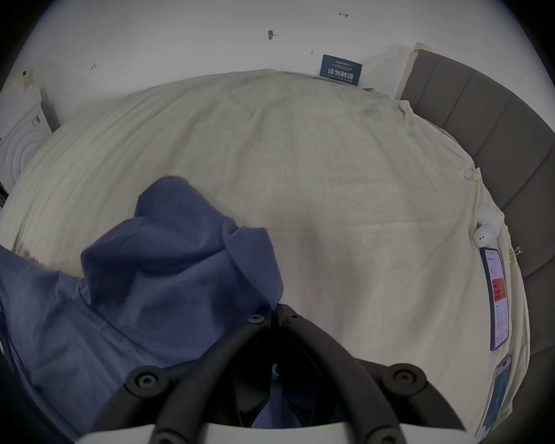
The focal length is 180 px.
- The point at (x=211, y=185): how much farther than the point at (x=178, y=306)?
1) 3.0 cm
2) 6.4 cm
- 2
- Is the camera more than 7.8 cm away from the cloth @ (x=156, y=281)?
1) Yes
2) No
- 1
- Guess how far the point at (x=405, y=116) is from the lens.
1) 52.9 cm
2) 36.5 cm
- 2
